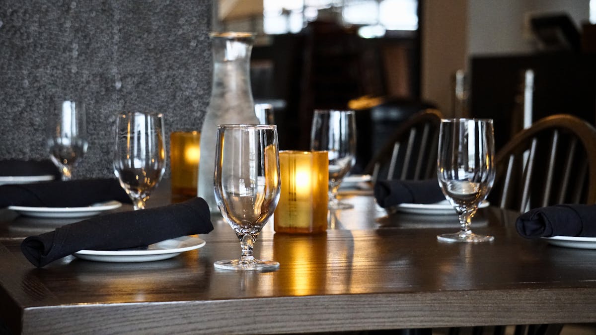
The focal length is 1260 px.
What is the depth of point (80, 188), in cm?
184.6
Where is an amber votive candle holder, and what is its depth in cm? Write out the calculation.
Location: (303, 192)
Endpoints: (299, 233), (306, 151)
Size in the image = √((306 − 299)² + (233 − 151)²) = 82 px
Physical size ≈ 10.9 cm
Depth = focal length × physical size / size in the image = 1260 × 10.9 / 82 = 167.5 cm
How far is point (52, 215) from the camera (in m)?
1.780
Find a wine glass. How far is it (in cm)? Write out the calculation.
Location: (247, 186)
Endpoints: (247, 124), (247, 269)
Size in the image = 269 − 124 = 145 px
Physical size ≈ 15.8 cm
Depth = focal length × physical size / size in the image = 1260 × 15.8 / 145 = 137.3 cm
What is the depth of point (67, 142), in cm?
213.9
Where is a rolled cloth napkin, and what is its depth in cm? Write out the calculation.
Location: (119, 231)
Endpoints: (21, 249), (208, 213)
Size in the image = √((208 − 21)² + (249 − 213)²) = 190 px
Physical size ≈ 21.7 cm
Depth = focal length × physical size / size in the image = 1260 × 21.7 / 190 = 143.9 cm
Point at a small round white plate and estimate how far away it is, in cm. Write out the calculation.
Location: (144, 254)
Endpoints: (75, 256), (203, 244)
Size in the image = √((203 − 75)² + (256 − 244)²) = 129 px
Physical size ≈ 14.6 cm
Depth = focal length × physical size / size in the image = 1260 × 14.6 / 129 = 142.6 cm
